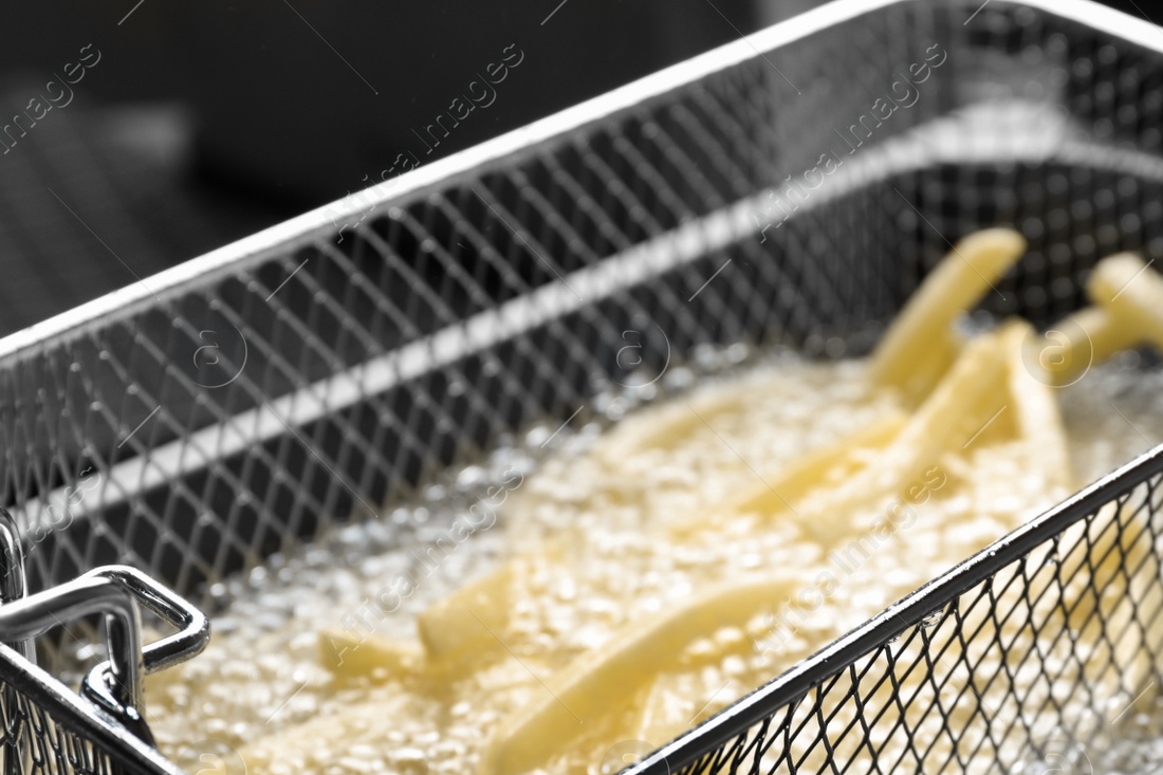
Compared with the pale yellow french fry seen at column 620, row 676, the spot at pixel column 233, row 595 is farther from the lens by seven centimetres.
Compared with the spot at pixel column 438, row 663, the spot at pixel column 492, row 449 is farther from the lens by nine centimetres.
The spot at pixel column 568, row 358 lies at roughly sixty-one centimetres from the camera.
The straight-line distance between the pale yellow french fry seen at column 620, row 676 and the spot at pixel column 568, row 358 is sixteen centimetres.
